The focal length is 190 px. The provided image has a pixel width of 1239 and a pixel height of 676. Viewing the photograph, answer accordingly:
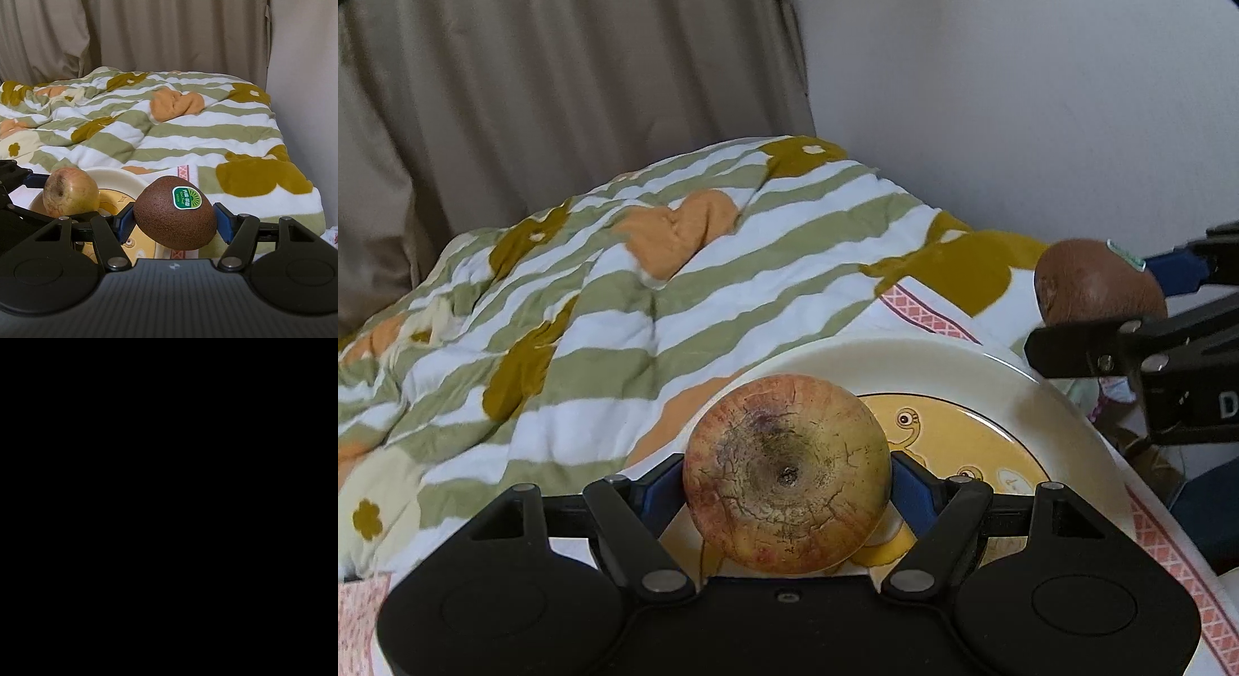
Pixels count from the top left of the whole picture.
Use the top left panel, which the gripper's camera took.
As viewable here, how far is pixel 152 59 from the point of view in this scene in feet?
3.777

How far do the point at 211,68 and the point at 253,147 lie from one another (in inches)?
32.98

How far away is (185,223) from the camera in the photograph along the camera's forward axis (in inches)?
4.46

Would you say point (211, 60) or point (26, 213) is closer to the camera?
point (26, 213)

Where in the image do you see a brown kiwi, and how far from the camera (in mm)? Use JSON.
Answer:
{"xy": [175, 212], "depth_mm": 115}

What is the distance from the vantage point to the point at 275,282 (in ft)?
0.142

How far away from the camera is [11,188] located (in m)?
0.159

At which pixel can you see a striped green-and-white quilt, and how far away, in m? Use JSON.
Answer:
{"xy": [145, 129], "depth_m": 0.676}

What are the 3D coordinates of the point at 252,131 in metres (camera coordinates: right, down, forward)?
(0.286, -0.125, 0.611)

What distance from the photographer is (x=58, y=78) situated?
1148mm

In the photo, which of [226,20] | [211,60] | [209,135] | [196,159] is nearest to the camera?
[196,159]

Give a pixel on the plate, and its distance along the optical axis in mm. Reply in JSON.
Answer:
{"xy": [116, 176], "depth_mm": 257}

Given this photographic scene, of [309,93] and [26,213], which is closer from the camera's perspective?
[26,213]

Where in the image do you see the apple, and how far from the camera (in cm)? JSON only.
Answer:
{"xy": [70, 192], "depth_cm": 19.5}

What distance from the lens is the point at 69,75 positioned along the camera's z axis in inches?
45.70

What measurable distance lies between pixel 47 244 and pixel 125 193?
0.640 feet

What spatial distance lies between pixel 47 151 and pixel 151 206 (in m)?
0.700

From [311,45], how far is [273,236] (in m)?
0.813

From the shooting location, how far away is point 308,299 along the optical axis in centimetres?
3.3

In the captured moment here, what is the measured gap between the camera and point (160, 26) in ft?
3.163

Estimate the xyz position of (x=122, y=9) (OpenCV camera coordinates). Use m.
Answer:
(-0.301, -0.984, 0.878)
